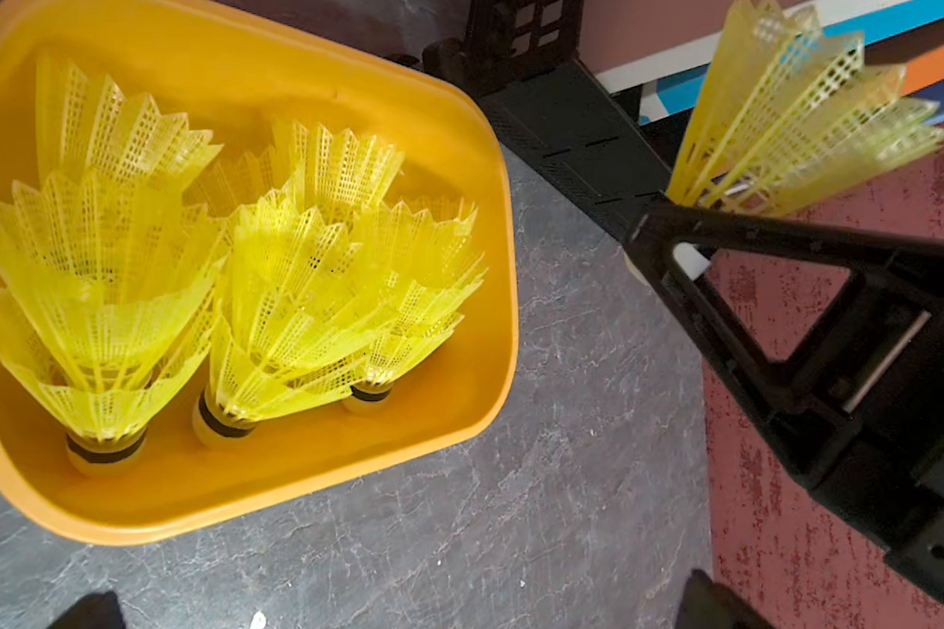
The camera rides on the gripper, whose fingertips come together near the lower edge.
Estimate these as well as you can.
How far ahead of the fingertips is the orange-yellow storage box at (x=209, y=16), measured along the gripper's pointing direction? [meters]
0.154 m

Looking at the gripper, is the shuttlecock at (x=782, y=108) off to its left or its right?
right

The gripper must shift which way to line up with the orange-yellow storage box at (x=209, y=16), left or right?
left

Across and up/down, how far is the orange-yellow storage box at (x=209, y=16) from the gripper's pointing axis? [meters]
0.066 m to the left; 0.076 m up

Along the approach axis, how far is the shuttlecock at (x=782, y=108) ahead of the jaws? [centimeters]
10.0 cm

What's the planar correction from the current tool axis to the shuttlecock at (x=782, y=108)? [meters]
0.104 m to the right; 0.058 m up

